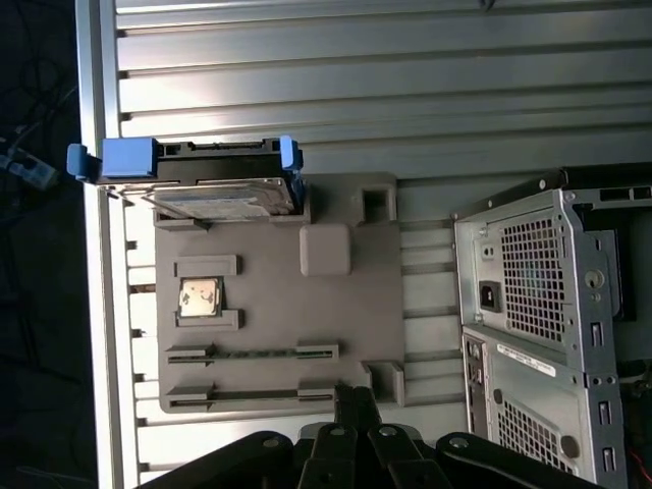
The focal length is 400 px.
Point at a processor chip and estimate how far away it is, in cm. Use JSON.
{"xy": [200, 297], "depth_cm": 34.7}
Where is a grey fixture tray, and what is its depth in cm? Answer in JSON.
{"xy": [347, 306], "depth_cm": 36.0}
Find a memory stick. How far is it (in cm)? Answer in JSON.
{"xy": [254, 354], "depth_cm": 34.5}
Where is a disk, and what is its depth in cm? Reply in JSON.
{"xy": [204, 182], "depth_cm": 21.4}
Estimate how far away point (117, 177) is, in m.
0.211
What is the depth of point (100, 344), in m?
0.359
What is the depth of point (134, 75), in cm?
37.1
